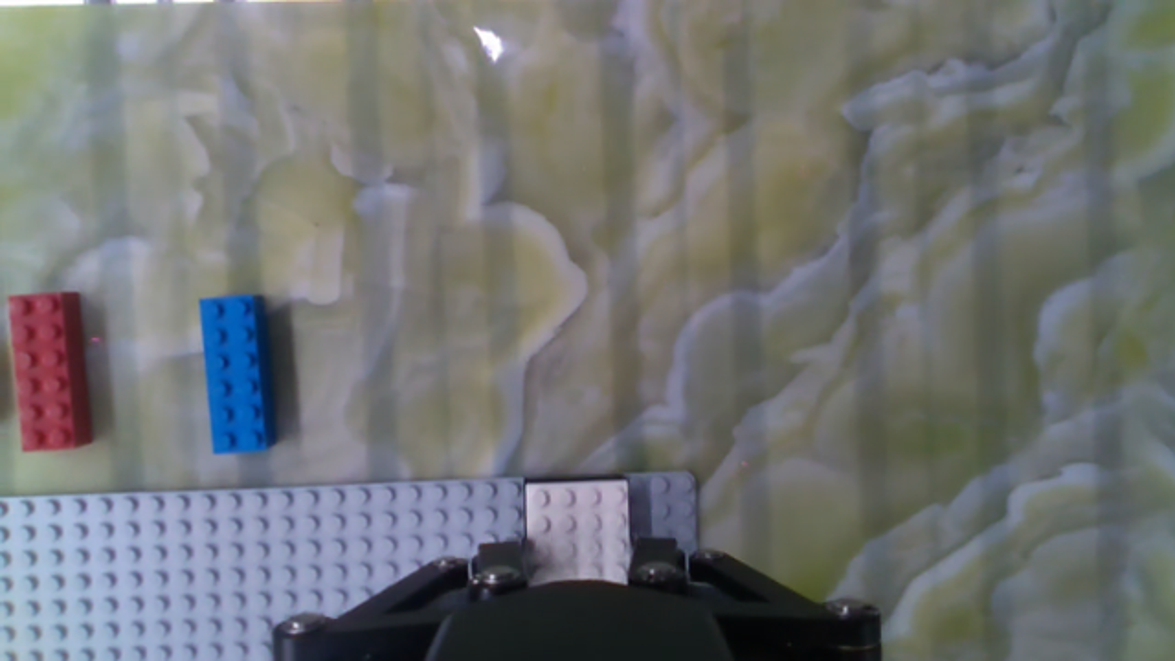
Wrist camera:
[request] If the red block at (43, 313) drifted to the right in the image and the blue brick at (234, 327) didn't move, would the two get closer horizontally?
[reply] yes
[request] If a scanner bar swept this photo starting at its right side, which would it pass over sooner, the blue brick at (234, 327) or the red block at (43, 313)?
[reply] the blue brick
